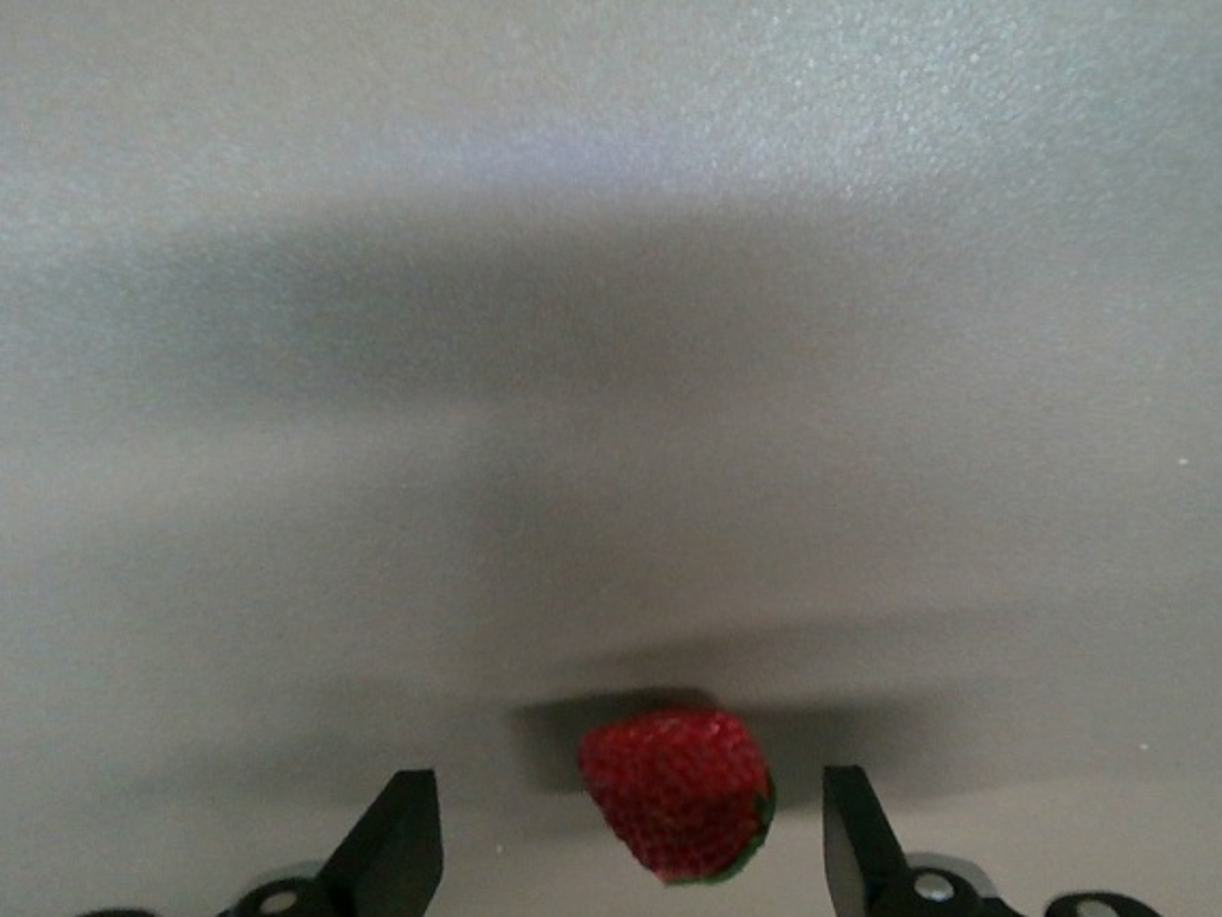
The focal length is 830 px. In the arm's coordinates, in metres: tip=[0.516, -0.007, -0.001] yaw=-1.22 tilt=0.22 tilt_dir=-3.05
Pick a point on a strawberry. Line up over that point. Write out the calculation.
Strawberry: pixel (674, 794)
Where the gripper would land: (634, 817)
Gap right in the image ≈ 0.009 m
Gap up in the image ≈ 0.015 m
Image right, in the arm's axes = (cos(yaw), sin(yaw)) = (cos(-1.22), sin(-1.22)) = (0.344, -0.939)
Image up, in the arm's axes = (-sin(yaw), cos(yaw)) = (0.939, 0.344)
Move = gap right × image right + gap up × image up = 0.009 × (0.344, -0.939) + 0.015 × (0.939, 0.344) = (0.017, -0.003) m
Target = tip + move = (0.516, -0.007) + (0.017, -0.003) = (0.533, -0.010) m
Distance to move = √(0.017² + (-0.003)²) = 0.017 m
Lined up already (within 0.02 m)? 0.017 < 0.02, so yes
